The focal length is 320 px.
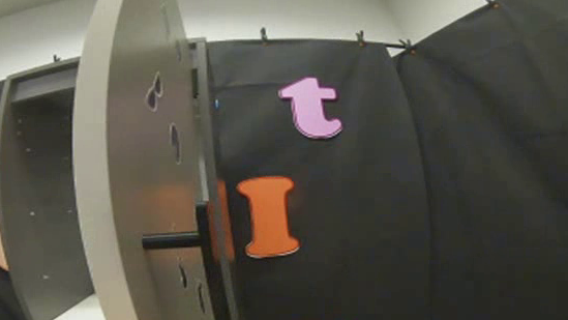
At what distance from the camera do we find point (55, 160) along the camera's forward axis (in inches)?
24.15

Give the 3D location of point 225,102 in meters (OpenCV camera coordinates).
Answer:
(-0.184, -0.221, 0.993)

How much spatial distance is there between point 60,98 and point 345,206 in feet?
2.866

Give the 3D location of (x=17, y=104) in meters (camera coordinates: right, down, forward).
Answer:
(-0.529, -0.183, 0.443)

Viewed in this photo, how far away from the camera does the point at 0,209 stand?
1.223 feet

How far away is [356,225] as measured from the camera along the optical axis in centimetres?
96.1

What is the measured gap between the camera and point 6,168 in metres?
0.407

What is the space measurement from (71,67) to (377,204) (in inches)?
37.60

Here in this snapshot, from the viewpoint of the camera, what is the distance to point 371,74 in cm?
108.4

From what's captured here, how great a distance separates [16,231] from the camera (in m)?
0.407

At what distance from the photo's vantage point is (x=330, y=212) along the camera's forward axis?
3.158 feet

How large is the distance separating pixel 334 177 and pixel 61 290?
0.855 m

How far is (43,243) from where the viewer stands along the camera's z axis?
0.500 meters

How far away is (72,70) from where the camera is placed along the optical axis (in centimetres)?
50.3

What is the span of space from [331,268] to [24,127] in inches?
37.94

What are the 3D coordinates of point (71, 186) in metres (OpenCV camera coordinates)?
(-0.559, 0.047, 0.690)

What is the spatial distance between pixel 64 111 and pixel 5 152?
0.286m
